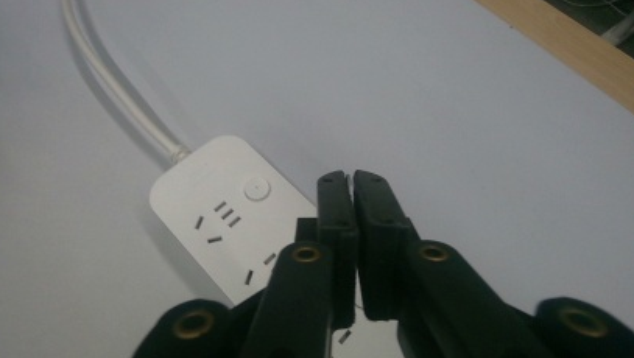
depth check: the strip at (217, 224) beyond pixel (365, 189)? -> Yes
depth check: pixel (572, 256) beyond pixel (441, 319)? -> Yes
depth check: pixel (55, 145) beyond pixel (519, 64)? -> No
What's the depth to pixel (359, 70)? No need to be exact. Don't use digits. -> Twenty-nine centimetres
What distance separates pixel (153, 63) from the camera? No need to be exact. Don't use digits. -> Twenty-eight centimetres
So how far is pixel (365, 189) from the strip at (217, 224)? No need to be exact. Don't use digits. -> Twelve centimetres
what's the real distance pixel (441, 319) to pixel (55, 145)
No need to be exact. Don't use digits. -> Twenty-eight centimetres
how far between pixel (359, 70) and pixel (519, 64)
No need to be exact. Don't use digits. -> Fifteen centimetres
